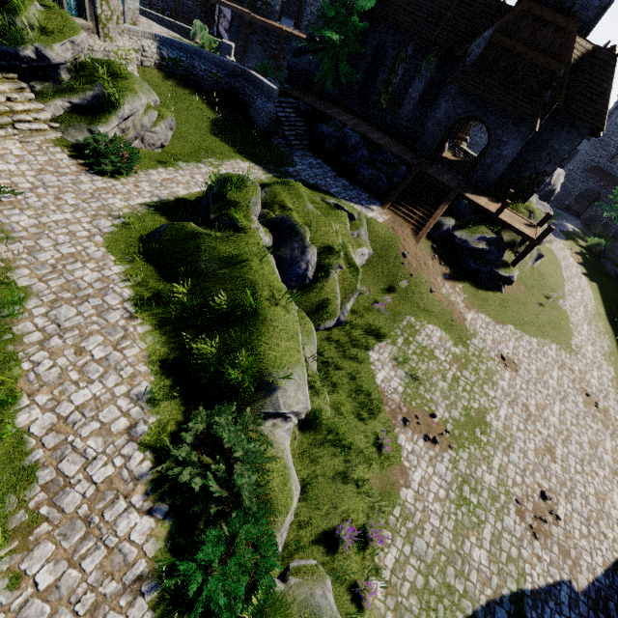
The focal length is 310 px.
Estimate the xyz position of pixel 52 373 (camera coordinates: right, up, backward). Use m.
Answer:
(-5.40, -1.35, -6.50)

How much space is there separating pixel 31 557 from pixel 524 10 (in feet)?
94.7

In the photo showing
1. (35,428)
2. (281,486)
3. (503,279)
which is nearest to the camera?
(35,428)

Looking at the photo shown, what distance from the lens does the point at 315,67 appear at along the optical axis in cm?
2334

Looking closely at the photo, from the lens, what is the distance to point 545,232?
1916 centimetres

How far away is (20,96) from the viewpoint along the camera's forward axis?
1112 cm

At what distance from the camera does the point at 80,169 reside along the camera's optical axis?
11398 millimetres

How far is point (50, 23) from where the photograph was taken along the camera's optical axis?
11477 mm

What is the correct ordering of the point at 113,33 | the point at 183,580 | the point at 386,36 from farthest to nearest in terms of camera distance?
the point at 386,36 > the point at 113,33 > the point at 183,580

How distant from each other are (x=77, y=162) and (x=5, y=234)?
185 inches

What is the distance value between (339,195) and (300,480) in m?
15.7

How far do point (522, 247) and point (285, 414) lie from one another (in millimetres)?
23507

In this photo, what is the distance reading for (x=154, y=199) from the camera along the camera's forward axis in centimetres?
1190

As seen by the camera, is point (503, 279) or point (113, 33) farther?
point (503, 279)

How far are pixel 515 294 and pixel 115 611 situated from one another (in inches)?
1000

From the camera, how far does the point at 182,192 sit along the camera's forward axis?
12961mm

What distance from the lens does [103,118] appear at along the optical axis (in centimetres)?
1216

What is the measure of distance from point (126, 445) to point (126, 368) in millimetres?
1696

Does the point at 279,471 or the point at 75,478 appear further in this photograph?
the point at 279,471

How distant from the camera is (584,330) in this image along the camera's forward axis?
2262cm

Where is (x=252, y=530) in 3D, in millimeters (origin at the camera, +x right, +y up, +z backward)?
(-1123, -4407, -6145)

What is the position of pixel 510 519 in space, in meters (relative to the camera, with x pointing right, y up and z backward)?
(7.15, -7.46, -10.97)

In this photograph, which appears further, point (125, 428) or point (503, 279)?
point (503, 279)
